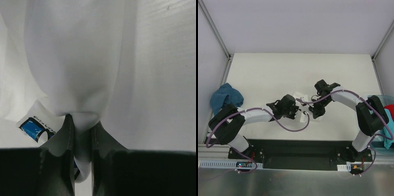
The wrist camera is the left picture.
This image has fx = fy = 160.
**Question:** Give me the difference in range between the blue-printed label near [32, 127] and the white t-shirt near [73, 61], the first being farther. Report lengths in meters. Number only.
**Answer:** 0.030

**Question:** Q: distance between the white t-shirt near [73, 61] and the blue-printed label near [32, 127]? Report lengths in meters. Number only.
**Answer:** 0.084

**Question:** Which of these two is further from the camera: point [81, 21], point [34, 134]?
**Answer:** point [34, 134]

**Question:** Point [159, 29] or point [82, 109], which one's closer?
**Answer:** point [159, 29]

**Question:** What's the distance to point [148, 114] from the camera position? Report lengths in meters. Number only.
**Answer:** 0.136

**Question:** Where along the depth axis is point [79, 25], counting from the camera? Report lengths in meters. Number only.
**Answer:** 0.124

